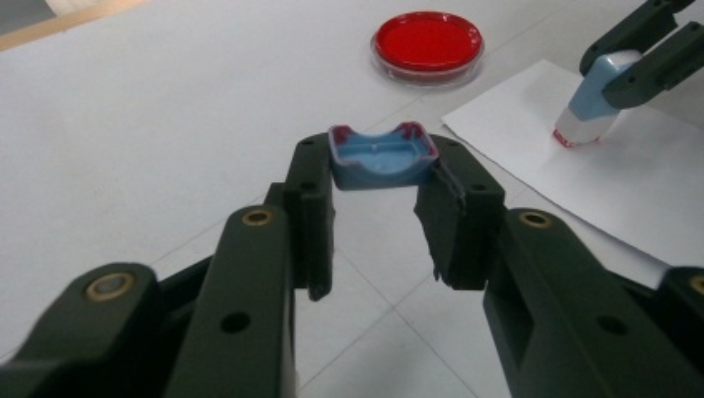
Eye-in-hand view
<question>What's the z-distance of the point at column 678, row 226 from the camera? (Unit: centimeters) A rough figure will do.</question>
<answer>That's 17 cm.</answer>
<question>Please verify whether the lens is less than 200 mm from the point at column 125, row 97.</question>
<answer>nope</answer>
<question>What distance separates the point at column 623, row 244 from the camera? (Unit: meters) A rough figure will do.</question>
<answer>The point at column 623, row 244 sits about 0.17 m away.</answer>
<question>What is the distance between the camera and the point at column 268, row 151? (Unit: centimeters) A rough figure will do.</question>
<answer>22 cm or so.</answer>
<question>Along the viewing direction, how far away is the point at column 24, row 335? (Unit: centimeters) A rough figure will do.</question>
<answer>I'd say 15 cm.</answer>
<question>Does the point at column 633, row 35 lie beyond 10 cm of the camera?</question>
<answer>yep</answer>
